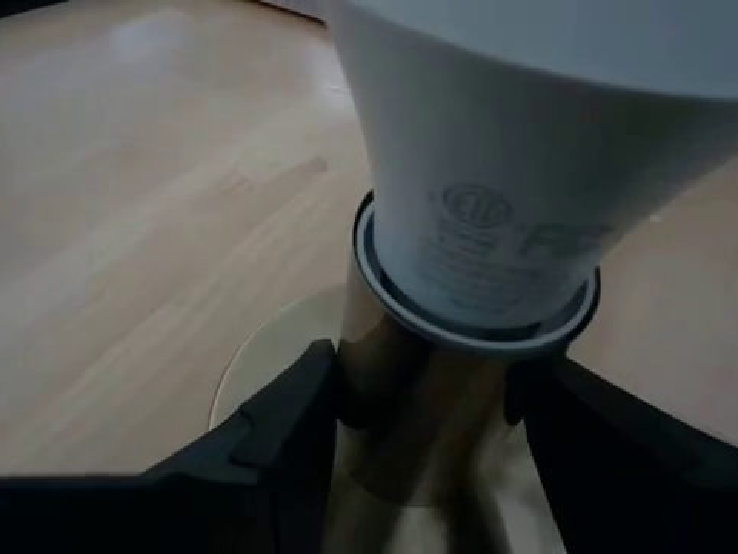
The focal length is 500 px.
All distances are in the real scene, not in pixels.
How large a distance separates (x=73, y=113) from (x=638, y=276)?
9.14 inches

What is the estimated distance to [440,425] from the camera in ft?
0.298

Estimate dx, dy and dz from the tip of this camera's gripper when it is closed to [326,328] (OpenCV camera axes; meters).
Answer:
(-0.025, -0.005, 0.035)

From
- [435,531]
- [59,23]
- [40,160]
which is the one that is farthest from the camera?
[59,23]

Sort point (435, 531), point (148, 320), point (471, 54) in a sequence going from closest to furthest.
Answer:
point (471, 54), point (435, 531), point (148, 320)

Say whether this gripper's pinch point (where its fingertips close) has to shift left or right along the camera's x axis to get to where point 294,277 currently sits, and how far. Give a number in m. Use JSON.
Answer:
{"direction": "left", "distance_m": 0.037}

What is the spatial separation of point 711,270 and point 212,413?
0.185 m

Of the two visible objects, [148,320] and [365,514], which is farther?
[148,320]

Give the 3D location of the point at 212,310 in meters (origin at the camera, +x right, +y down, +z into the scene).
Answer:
(-0.047, 0.010, 0.150)

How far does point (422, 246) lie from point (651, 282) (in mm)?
148

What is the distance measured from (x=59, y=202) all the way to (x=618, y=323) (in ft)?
0.636

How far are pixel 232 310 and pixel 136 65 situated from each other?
155 mm

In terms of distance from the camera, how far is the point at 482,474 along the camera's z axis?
4.76 inches

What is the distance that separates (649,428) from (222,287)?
0.406ft

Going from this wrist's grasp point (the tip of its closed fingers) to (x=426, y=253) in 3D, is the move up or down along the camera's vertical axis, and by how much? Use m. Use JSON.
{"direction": "up", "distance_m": 0.023}

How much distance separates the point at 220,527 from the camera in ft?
0.147

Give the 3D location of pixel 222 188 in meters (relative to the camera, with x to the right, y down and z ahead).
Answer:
(-0.054, -0.033, 0.186)

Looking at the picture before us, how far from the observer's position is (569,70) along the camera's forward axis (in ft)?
0.134

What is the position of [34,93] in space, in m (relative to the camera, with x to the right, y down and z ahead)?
(-0.140, -0.077, 0.212)

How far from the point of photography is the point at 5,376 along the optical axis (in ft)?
0.423

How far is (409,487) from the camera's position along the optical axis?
11.2 centimetres

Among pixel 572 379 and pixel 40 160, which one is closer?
pixel 572 379

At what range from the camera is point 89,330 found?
5.53 inches

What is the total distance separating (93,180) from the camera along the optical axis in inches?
7.11

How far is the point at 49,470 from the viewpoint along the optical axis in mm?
115

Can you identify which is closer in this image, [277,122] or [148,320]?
[148,320]

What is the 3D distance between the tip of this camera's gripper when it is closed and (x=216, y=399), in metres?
0.057
